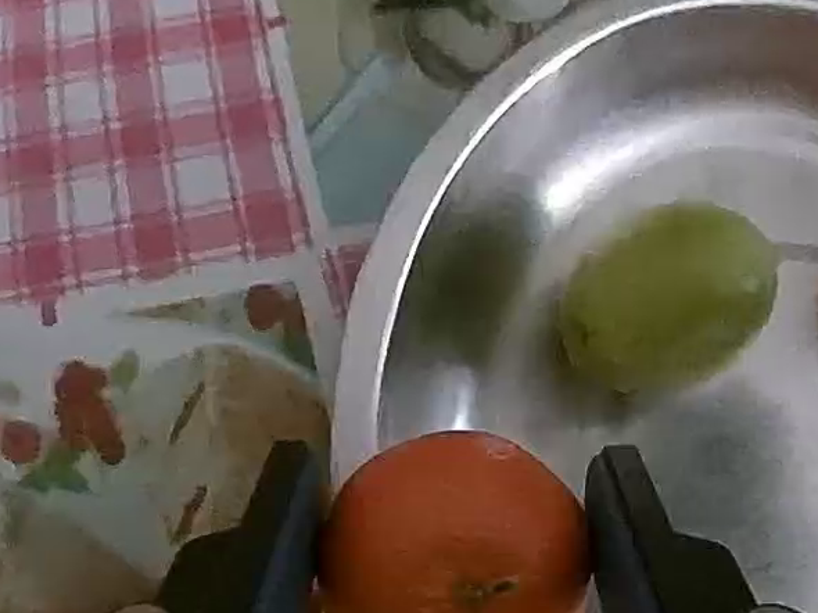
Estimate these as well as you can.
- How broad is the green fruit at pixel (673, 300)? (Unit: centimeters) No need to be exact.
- 3 cm.
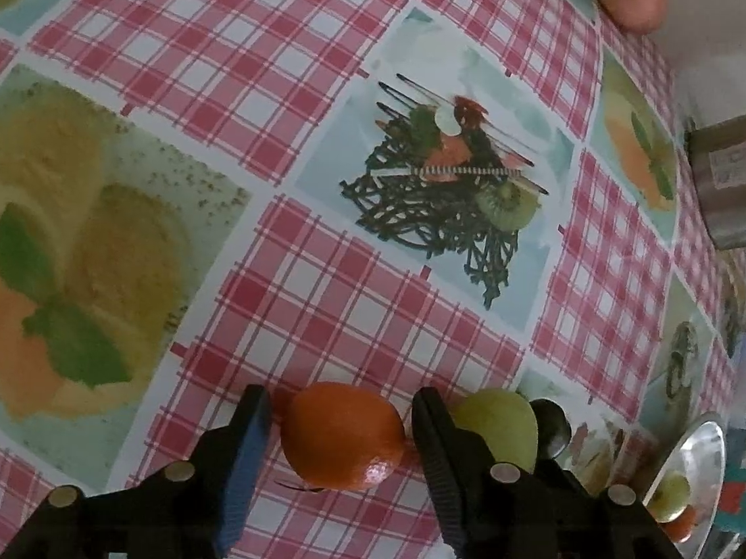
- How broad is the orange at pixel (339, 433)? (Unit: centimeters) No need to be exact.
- 4 cm.
